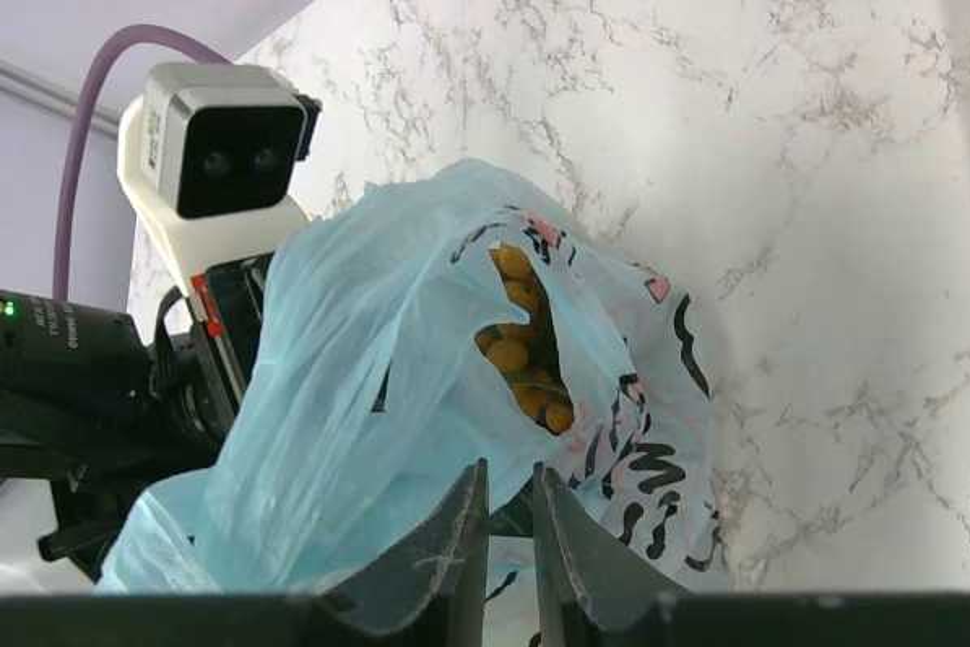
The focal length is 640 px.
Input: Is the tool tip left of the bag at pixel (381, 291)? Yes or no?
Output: no
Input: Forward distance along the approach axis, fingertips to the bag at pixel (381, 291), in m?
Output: 0.048 meters
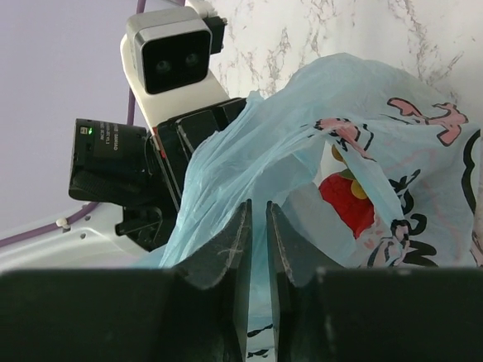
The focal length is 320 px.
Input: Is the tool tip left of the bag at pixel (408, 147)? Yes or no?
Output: yes
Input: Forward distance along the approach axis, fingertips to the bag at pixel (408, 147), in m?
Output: 0.049 meters
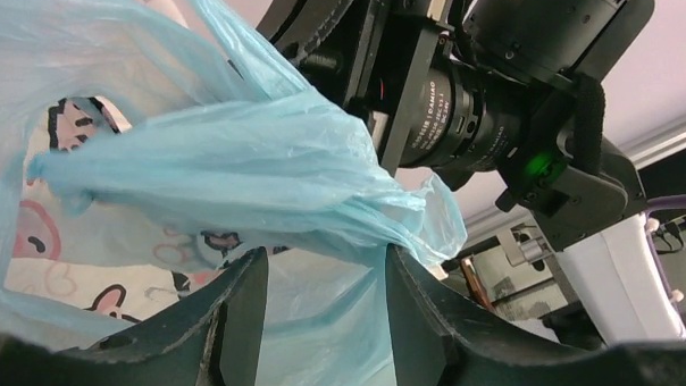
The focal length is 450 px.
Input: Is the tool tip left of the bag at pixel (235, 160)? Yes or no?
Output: no
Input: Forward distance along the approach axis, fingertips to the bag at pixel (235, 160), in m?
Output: 0.015 meters
